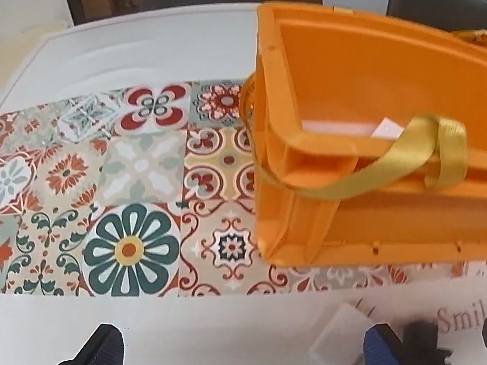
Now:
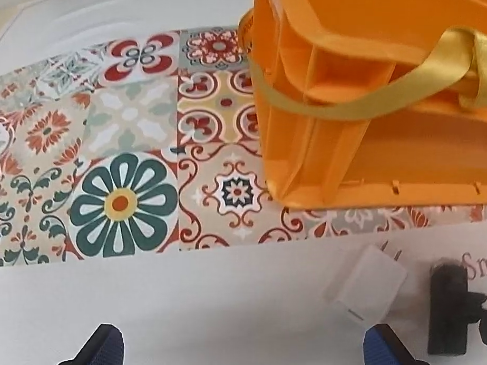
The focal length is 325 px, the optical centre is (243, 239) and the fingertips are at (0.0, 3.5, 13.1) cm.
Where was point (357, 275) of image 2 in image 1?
[330, 328]
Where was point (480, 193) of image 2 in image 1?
[461, 250]
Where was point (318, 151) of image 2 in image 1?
[300, 218]
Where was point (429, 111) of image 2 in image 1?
[396, 190]
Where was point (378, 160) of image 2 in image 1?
[357, 225]
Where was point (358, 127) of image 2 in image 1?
[331, 204]
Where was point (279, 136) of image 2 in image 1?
[268, 200]
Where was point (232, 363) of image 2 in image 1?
out of view
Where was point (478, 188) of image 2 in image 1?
[459, 246]
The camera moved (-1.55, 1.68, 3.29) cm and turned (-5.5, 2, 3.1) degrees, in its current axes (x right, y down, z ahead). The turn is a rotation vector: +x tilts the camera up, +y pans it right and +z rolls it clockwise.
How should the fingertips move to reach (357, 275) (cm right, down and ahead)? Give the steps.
Same point in image 1: (330, 328)
Lens distortion: small
Corrected for the turn = (330, 328) rotated by (5.5, -2, -3.1) degrees = (320, 290)
Disparity in x = 320 - 357 = -37 px
Pixels from centre = 320 - 243 = 77 px
Depth = (focal length · move right - pixels from centre · move ahead) / disparity = (325 · (-1.55) - 77 · 3.29) / (-37) = (-503.75 - 253.33) / (-37) = -757.08 / (-37) = 20.5 cm
Right of the camera ≈ 7.5 cm
Down from the camera ≈ 2.3 cm
From the fingertips = (right, down, depth) - fingertips = (7.5, 2.3, 20.5) - (0.0, 3.5, 13.1) = (7.5, -1.2, 7.4) cm
Would the fingertips close on that exact spot? no
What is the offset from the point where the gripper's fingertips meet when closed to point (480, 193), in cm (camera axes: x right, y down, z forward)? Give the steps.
Same point in image 1: (461, 250)
Lens distortion: too large to triangulate
Depth by eye ≈ 23.9 cm
Right of the camera ≈ 21.9 cm
Down from the camera ≈ -4.3 cm
From the fingertips = (right, down, depth) - fingertips = (21.9, -4.3, 23.9) - (0.0, 3.5, 13.1) = (21.9, -7.8, 10.8) cm
Would the fingertips close on that exact spot? no
